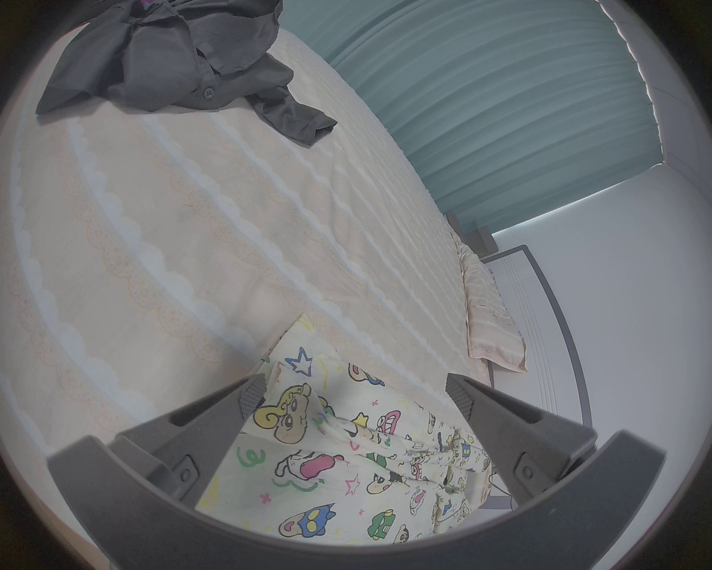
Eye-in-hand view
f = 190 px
Q1. So how far away from us is the surface at <491, 170> in this picture?
A1. About 42.4in

Q2. So how far away from us is the surface at <243, 160> in this picture?
A2. About 6.7in

Q3. So how far away from us is the surface at <275, 166> in this picture?
A3. About 7.9in

Q4. So how far away from us is the surface at <455, 305> in this picture?
A4. About 23.5in

Q5. So how far away from us is the surface at <394, 228> in this picture?
A5. About 16.0in

Q6. So how far away from us is the surface at <279, 381> in this picture?
A6. About 4.9in

Q7. How far into the scene is the surface at <404, 271>, counting from the camera?
A7. About 14.6in

Q8. How far is the surface at <243, 160> located from the surface at <394, 228>?
A8. About 12.4in

